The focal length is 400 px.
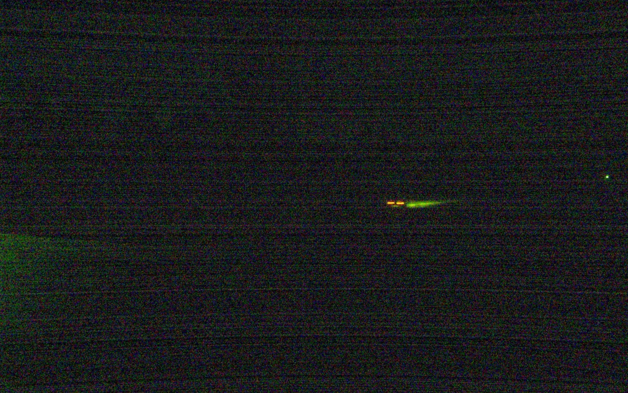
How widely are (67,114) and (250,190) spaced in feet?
202

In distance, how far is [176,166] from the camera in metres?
20.9

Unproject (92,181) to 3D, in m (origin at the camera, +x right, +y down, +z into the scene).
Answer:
(-12.84, -0.85, 23.96)

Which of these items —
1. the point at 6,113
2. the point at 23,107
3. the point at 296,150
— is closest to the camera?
the point at 296,150

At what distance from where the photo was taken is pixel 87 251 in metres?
9.60

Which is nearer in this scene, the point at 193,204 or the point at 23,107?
the point at 193,204

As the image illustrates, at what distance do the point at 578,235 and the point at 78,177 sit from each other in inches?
1005

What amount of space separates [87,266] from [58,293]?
1.65 metres

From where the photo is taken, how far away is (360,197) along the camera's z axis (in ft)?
198

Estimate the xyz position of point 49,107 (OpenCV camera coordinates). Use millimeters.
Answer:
(-38281, -12343, 60354)

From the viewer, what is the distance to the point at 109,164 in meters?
26.8

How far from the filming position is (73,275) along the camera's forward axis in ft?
29.2

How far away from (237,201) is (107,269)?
464 inches

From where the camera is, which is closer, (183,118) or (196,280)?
(196,280)

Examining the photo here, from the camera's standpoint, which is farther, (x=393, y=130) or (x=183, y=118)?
(x=393, y=130)

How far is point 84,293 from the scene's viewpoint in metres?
7.53

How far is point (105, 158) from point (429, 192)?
206 ft

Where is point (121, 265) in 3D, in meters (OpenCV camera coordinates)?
(-4.14, 1.43, 8.83)

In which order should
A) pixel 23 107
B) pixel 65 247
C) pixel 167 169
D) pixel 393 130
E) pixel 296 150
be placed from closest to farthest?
pixel 65 247, pixel 167 169, pixel 296 150, pixel 23 107, pixel 393 130

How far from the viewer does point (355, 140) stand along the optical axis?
77.0 meters

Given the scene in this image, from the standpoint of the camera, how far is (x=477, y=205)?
192 feet

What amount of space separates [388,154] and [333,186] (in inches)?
1075

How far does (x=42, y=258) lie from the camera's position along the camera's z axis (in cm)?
1029
